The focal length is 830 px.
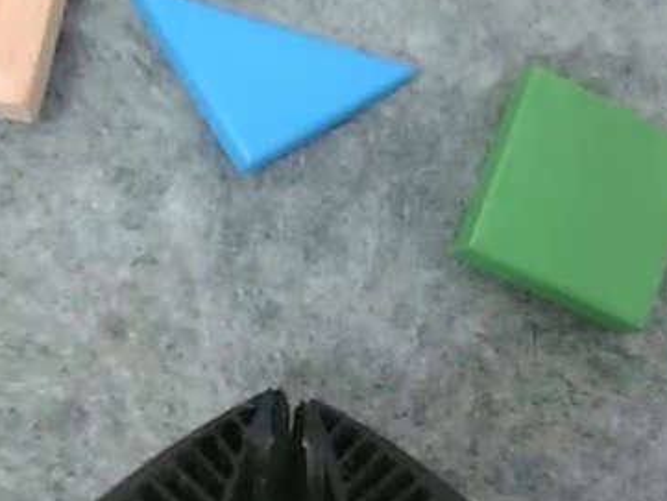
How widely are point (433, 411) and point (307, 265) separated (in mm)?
34

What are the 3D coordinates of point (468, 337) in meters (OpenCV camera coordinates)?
(0.024, 0.015, 0.147)

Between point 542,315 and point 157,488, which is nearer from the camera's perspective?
point 157,488

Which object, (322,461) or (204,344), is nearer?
(322,461)

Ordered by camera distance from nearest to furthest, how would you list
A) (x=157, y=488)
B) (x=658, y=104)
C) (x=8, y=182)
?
1. (x=157, y=488)
2. (x=8, y=182)
3. (x=658, y=104)

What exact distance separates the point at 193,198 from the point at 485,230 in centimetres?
5.0

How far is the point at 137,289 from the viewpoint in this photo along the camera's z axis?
0.453 ft

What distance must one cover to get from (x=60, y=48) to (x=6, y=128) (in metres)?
0.016

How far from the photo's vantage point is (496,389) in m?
0.146

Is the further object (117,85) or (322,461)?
(117,85)

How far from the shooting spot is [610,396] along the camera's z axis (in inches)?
5.90

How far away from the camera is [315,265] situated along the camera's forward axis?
144 millimetres

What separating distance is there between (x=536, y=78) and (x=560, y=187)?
0.020m

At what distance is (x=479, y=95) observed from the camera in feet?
0.508

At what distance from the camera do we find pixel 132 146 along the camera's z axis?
0.465 ft

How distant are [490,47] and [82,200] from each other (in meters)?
0.079

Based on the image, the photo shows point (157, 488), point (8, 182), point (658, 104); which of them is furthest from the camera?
point (658, 104)

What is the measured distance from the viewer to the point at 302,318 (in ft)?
0.466

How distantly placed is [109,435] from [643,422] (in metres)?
0.094

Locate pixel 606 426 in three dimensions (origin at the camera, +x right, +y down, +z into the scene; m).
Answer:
(0.050, 0.032, 0.149)

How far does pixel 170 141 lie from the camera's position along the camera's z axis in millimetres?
143

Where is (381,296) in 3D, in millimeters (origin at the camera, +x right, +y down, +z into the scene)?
(8, 8, 145)

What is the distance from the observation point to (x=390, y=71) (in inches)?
5.68
